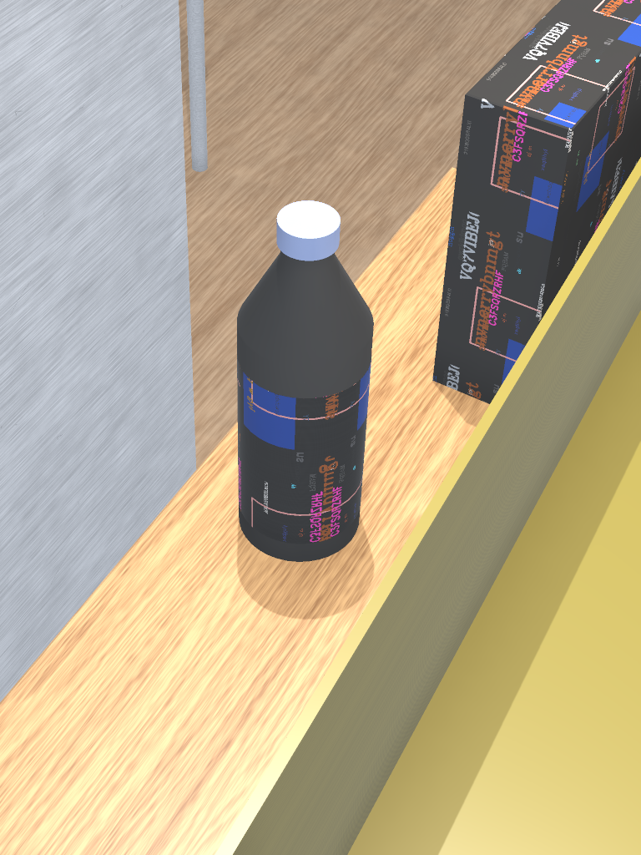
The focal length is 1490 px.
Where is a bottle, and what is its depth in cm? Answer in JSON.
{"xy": [303, 393], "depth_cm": 73.5}
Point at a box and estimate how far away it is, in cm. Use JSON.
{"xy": [535, 181], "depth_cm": 79.9}
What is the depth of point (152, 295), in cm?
128.0
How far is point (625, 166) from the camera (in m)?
0.895
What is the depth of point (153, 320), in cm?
129.8
